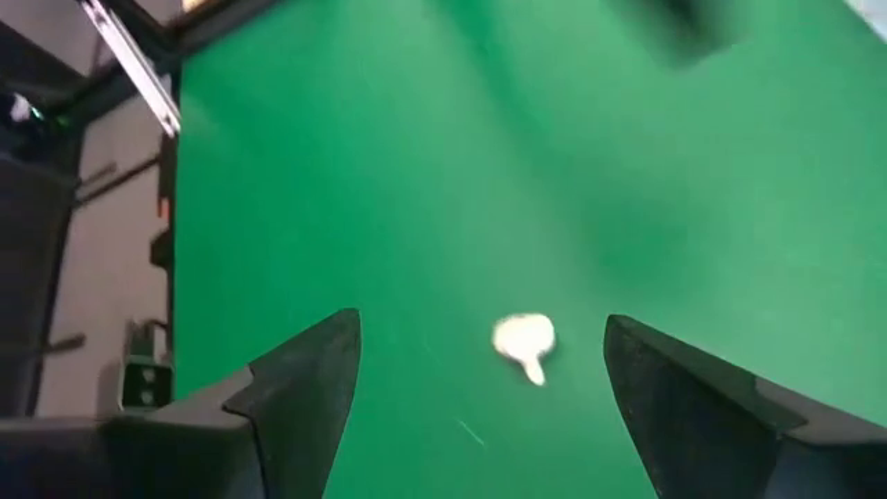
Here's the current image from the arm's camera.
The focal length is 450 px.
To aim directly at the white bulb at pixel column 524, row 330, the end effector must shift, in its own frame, down.
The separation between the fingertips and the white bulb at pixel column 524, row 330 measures 16.0 centimetres.
